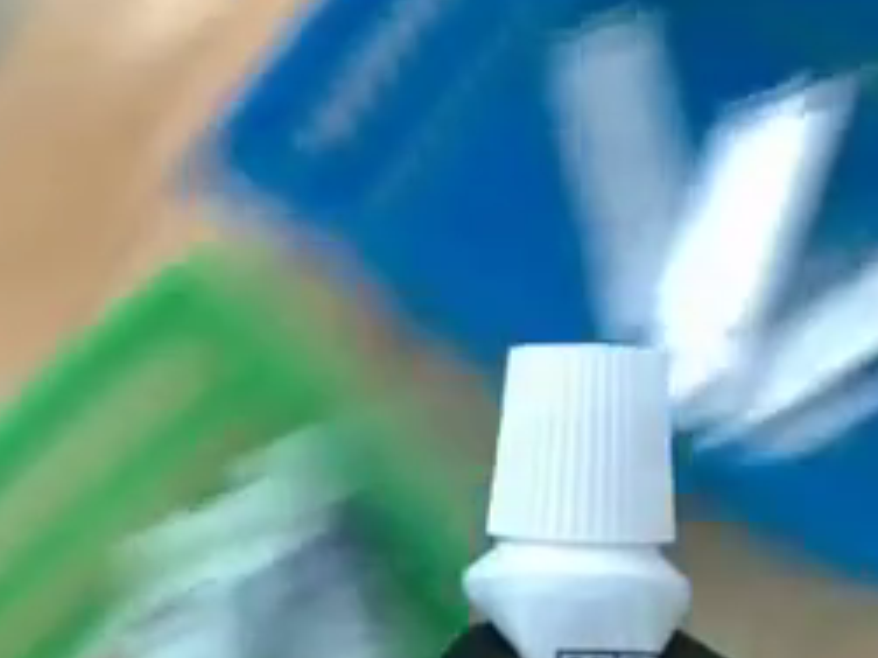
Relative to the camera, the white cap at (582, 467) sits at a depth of 0.104 m.
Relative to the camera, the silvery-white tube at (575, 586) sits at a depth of 0.098 m.
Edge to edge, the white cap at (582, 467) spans 0.016 m.
